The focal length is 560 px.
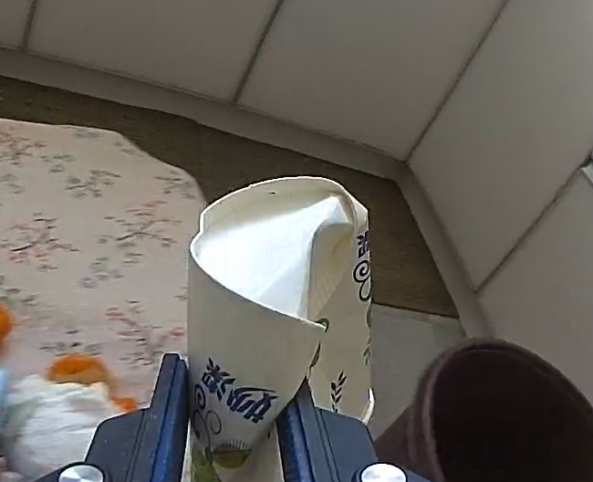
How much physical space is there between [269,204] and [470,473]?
560 millimetres

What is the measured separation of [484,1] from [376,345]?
2.212ft

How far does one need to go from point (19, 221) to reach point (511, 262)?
74.8 centimetres

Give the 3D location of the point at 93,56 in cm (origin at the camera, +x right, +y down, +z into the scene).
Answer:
(-35.7, -33.2, 92.1)

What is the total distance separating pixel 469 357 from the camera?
0.48 m

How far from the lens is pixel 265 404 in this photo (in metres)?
0.10

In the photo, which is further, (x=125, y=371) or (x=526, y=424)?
(x=526, y=424)

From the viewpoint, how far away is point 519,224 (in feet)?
2.89

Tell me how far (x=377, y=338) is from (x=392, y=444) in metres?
0.46

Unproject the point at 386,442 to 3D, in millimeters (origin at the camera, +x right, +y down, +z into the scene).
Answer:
(79, 170, 455)

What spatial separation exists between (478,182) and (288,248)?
94.6cm

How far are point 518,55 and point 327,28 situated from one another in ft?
1.16

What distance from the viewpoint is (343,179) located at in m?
1.19

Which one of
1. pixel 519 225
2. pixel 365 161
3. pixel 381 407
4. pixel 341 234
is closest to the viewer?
pixel 341 234

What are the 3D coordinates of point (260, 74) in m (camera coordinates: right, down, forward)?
(-0.064, -0.310, 1.018)

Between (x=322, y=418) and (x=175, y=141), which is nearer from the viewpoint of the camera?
(x=322, y=418)

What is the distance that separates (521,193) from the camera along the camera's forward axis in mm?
886

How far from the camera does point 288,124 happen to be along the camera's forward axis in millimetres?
1118

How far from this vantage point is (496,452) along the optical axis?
0.55 metres

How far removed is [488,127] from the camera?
3.258 ft

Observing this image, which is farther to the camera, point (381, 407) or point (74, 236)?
point (381, 407)

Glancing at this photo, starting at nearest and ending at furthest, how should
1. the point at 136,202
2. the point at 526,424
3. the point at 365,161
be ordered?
the point at 136,202
the point at 526,424
the point at 365,161

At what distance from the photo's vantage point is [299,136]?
1145 millimetres
